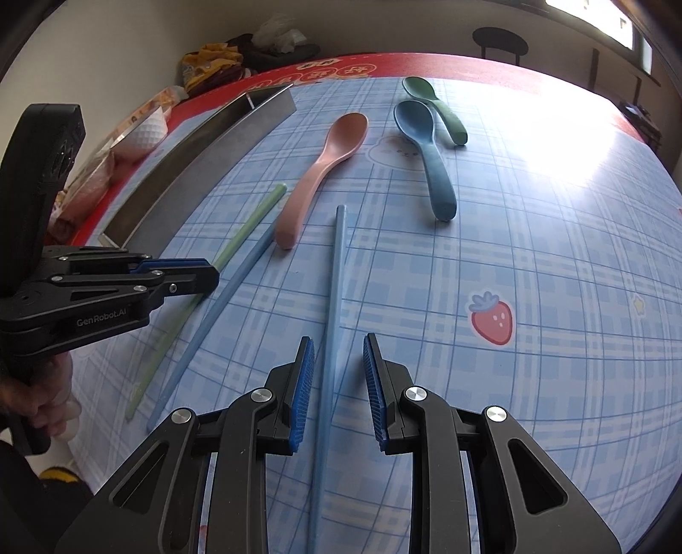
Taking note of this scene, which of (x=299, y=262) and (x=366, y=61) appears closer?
(x=299, y=262)

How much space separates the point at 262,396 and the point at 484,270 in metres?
0.13

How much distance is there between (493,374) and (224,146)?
289 mm

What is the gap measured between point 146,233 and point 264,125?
177 mm

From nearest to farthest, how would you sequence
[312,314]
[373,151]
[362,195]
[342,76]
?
[312,314], [362,195], [373,151], [342,76]

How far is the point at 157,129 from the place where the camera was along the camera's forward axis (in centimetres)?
38.6

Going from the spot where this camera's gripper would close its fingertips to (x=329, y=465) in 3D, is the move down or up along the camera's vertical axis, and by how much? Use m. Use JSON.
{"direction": "down", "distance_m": 0.050}

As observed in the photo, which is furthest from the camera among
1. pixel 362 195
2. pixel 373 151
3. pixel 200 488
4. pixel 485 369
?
pixel 373 151

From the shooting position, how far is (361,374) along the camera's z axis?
12.4cm

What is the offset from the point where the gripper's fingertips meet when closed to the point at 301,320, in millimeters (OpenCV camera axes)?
(-20, -16, 16)

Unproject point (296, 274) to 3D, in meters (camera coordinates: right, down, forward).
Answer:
(-0.025, -0.005, 0.161)

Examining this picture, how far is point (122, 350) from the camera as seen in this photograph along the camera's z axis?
0.548 feet

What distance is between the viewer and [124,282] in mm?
103

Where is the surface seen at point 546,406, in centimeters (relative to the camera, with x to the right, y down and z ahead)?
(10.6, 6.2, 9.0)

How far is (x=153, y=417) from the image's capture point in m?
0.13

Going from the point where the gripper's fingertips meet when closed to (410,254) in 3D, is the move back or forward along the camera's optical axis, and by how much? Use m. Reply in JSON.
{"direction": "forward", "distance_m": 0.021}

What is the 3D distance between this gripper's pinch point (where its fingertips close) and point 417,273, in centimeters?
6.2

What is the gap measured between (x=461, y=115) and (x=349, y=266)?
0.727ft

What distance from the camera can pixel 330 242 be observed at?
0.17 m

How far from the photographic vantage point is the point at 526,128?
192mm

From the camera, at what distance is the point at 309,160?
0.723 feet

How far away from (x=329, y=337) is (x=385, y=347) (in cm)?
2.9

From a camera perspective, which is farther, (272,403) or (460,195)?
(460,195)

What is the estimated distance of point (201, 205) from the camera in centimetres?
22.8

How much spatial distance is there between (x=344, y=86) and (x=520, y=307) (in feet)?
1.22

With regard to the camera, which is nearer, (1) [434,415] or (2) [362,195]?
(1) [434,415]

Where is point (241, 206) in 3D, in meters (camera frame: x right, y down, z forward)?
(-0.081, -0.066, 0.210)
